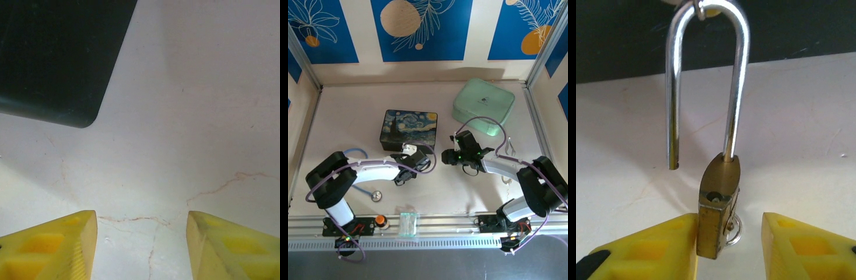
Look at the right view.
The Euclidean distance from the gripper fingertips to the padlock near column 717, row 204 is 2.3 centimetres.
